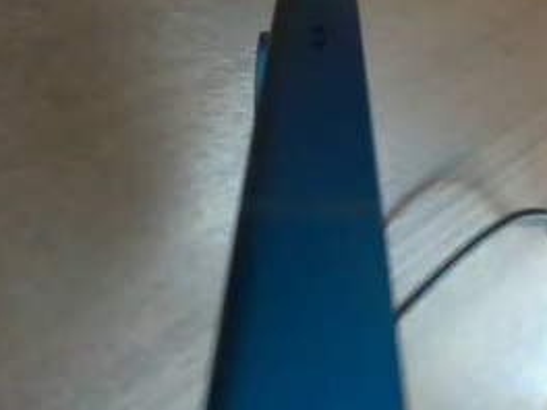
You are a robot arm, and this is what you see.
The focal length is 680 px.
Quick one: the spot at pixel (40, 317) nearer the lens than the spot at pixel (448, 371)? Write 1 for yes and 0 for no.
1
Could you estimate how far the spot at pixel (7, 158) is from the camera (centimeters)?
14.8 cm
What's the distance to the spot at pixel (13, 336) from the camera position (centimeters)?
16.3 cm
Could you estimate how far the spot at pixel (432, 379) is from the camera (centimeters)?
33.5 cm
